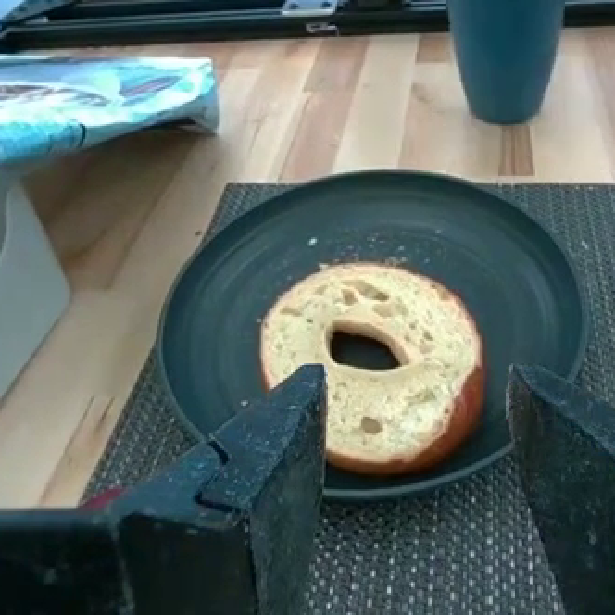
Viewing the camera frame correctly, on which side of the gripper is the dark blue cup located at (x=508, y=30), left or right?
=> right
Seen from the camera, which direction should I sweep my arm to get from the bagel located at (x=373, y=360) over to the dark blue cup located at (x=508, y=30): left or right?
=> right
